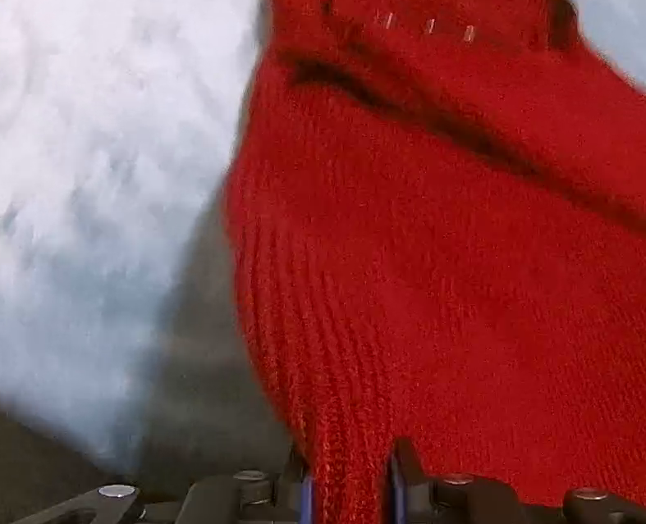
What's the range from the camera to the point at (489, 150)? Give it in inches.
14.7 in.
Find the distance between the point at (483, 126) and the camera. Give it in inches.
14.6 in.
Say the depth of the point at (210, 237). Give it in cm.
32.8 cm.
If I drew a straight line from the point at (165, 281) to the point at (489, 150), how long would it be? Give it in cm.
21.4 cm.
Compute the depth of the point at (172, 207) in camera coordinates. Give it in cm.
32.9 cm.
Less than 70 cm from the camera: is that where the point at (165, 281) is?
Yep.
